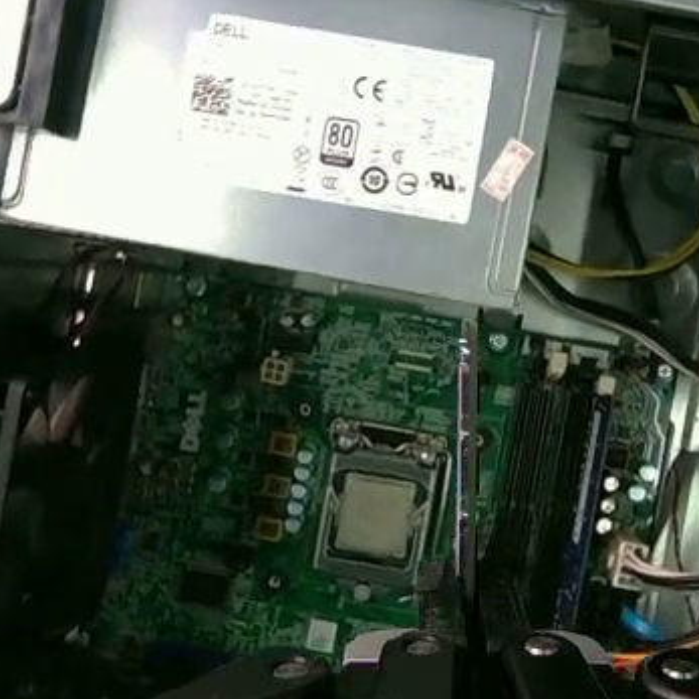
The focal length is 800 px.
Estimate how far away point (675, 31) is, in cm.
20.2
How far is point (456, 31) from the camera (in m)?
0.20
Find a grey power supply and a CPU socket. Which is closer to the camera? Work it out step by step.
Grey power supply: pixel (260, 119), depth ≈ 20.2 cm
CPU socket: pixel (375, 518), depth ≈ 33.6 cm
Comparison: 20.2 < 33.6
Closer to the camera: grey power supply
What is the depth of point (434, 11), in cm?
20.2
